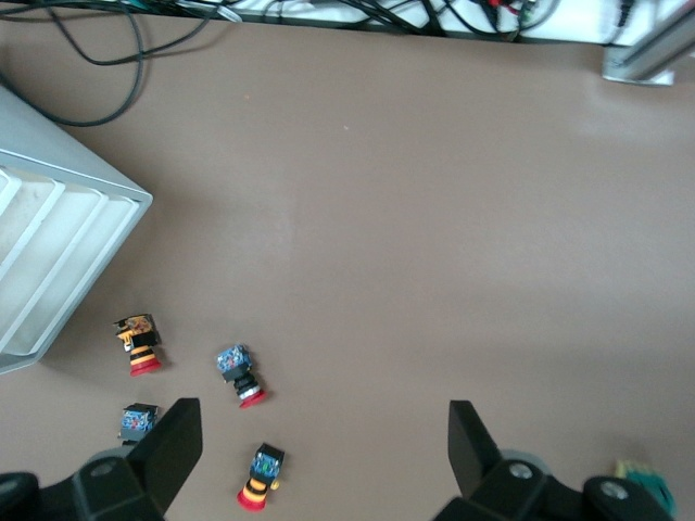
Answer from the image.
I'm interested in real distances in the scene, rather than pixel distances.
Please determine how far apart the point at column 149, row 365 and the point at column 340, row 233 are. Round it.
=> about 30 cm
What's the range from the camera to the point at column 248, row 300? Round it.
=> about 56 cm
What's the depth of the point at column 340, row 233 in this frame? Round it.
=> about 55 cm
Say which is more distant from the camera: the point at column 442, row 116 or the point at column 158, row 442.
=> the point at column 442, row 116
